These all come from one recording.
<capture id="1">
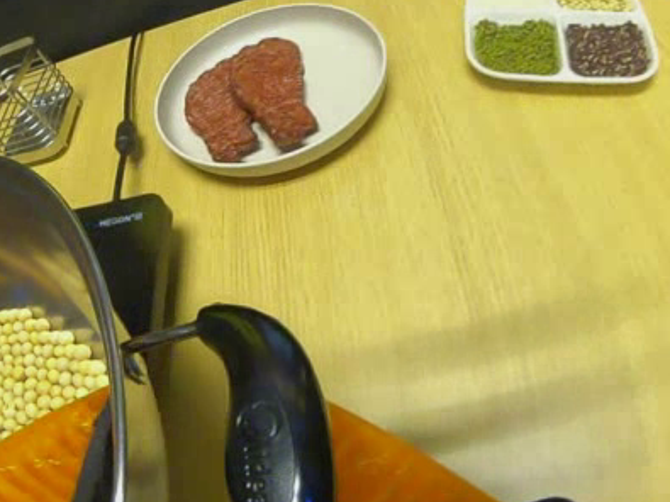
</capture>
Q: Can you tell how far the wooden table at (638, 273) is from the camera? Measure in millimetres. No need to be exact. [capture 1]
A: Approx. 299 millimeters
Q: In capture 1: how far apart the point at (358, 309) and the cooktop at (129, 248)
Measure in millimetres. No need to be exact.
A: Approx. 152 millimeters
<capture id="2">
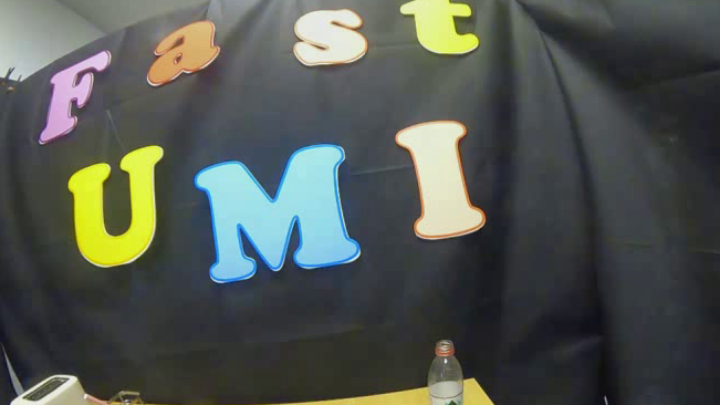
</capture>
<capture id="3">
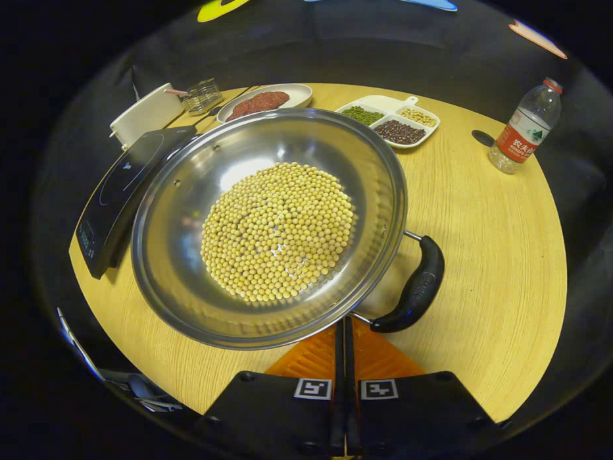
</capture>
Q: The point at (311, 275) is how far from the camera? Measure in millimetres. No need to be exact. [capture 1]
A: Approx. 364 millimeters
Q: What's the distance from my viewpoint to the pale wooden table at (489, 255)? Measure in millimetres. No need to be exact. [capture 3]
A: Approx. 168 millimeters
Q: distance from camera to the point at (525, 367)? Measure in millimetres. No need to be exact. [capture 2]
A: Approx. 733 millimeters
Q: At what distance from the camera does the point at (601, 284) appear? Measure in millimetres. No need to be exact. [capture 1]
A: Approx. 304 millimeters
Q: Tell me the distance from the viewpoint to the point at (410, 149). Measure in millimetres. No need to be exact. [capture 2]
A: Approx. 840 millimeters
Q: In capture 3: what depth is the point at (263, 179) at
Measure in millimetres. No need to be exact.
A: Approx. 236 millimeters
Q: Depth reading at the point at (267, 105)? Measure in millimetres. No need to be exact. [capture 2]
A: Approx. 841 millimeters
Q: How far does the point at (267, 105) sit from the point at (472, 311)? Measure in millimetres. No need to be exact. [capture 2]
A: Approx. 767 millimeters
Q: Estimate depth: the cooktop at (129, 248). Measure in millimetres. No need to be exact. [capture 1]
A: Approx. 330 millimeters
